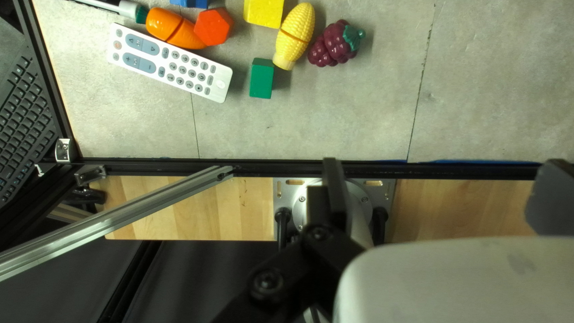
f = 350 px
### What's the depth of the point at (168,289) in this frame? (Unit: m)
1.025 m

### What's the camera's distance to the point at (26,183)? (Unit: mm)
535 mm

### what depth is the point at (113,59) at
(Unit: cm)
42.6 cm

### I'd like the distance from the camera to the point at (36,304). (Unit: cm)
96.4 cm

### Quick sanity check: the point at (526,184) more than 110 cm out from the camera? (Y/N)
N

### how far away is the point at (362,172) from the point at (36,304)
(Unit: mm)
998 mm

